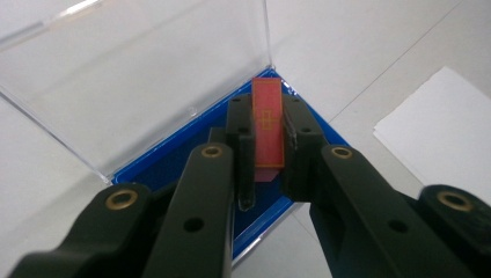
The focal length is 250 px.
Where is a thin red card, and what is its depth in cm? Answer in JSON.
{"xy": [266, 131], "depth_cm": 10.1}
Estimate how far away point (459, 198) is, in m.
0.064
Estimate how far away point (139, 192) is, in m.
0.066
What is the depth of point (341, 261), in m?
0.066
